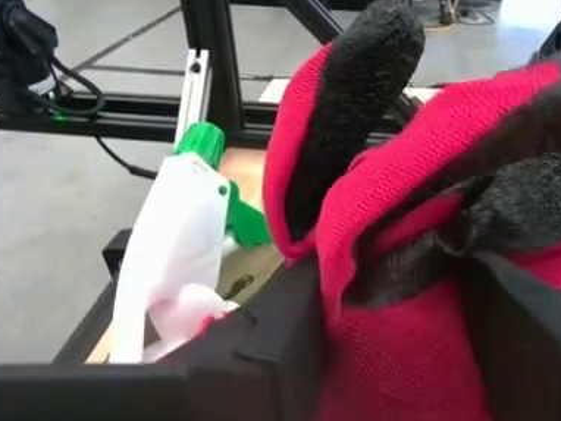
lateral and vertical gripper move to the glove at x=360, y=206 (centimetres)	0.9 to the left, then 2.3 up
